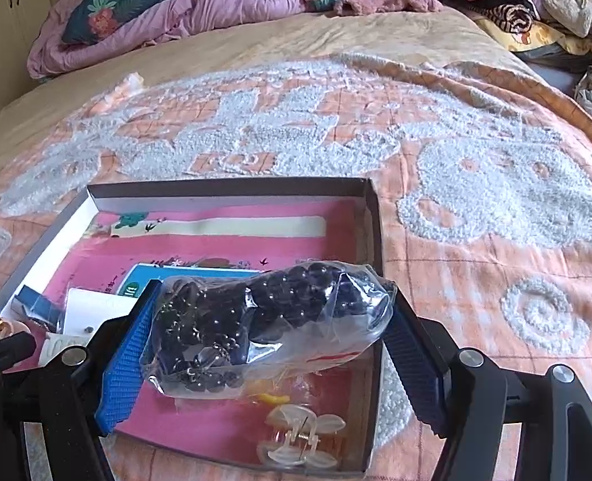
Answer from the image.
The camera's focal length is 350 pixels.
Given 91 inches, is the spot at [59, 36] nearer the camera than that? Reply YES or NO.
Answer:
YES
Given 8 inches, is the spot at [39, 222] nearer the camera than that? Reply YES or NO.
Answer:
NO
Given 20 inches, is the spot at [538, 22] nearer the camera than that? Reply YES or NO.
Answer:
NO
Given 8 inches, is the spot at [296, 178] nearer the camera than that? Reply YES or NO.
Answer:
NO
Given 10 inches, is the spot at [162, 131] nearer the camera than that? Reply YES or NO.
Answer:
NO
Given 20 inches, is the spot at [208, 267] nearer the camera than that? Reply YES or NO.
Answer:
YES
